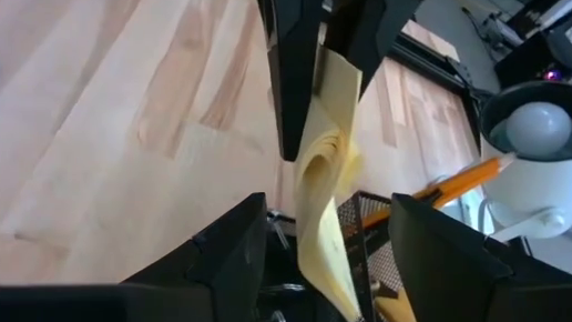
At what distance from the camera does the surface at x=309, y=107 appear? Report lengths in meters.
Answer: Close to 0.107 m.
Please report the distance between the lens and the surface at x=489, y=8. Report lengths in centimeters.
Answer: 410.2 cm from the camera.
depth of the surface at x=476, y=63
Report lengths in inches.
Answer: That's 124.6 in.
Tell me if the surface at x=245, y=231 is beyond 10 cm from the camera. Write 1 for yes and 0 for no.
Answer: 0
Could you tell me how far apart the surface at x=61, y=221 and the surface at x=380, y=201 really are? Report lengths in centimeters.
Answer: Approximately 22.2 cm.
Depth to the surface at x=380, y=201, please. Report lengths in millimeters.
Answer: Approximately 263 mm.
